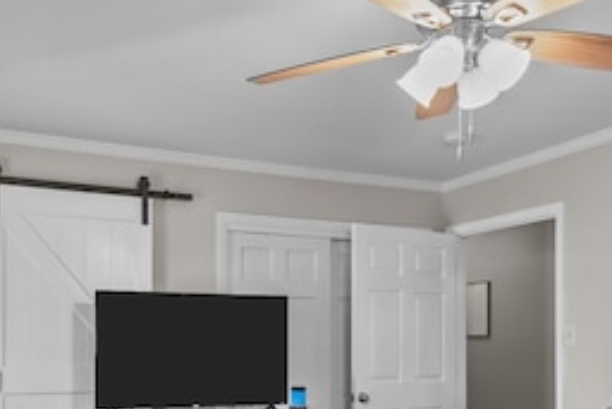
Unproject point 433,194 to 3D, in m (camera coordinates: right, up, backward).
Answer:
(0.92, 0.04, -5.41)

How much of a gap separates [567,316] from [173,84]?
260cm

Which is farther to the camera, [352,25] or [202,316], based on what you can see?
[202,316]

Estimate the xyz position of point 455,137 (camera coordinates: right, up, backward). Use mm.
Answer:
(519, 218, -2638)

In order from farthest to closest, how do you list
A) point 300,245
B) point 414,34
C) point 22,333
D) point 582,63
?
point 300,245 > point 22,333 > point 414,34 > point 582,63

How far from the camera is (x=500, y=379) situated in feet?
19.9

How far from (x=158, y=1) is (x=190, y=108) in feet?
3.66

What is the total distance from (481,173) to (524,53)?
3046 millimetres

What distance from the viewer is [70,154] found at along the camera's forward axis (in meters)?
4.19

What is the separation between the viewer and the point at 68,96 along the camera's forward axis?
11.5ft

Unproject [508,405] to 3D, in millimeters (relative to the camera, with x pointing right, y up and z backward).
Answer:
(1689, -1701, -5942)

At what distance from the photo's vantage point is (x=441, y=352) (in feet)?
16.1

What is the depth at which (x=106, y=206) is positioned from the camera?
164 inches

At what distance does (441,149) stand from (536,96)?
96 cm

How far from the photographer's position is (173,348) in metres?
3.84

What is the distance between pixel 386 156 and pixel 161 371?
6.42ft

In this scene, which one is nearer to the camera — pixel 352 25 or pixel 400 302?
pixel 352 25

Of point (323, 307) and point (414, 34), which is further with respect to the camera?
point (323, 307)

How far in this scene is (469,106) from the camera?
2197mm

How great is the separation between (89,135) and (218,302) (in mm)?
1194

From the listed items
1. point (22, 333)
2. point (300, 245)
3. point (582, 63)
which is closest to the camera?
point (582, 63)

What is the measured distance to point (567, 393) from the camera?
13.6 feet

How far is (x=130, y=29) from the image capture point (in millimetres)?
2795
